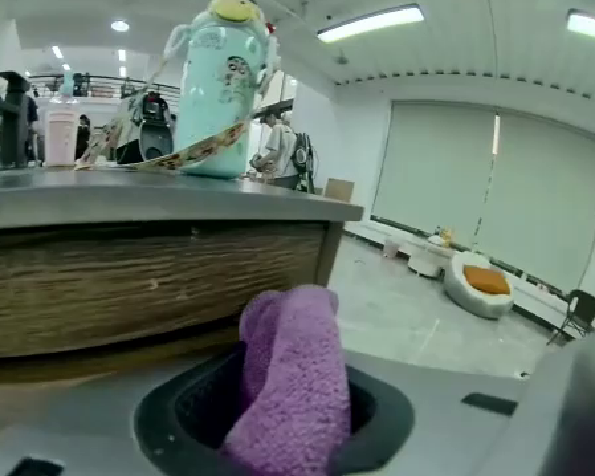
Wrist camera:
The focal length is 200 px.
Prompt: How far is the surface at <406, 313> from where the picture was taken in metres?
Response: I'd say 1.48m.

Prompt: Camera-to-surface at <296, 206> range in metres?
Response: 0.10m or so.

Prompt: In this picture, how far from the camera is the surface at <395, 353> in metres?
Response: The depth is 1.03m.

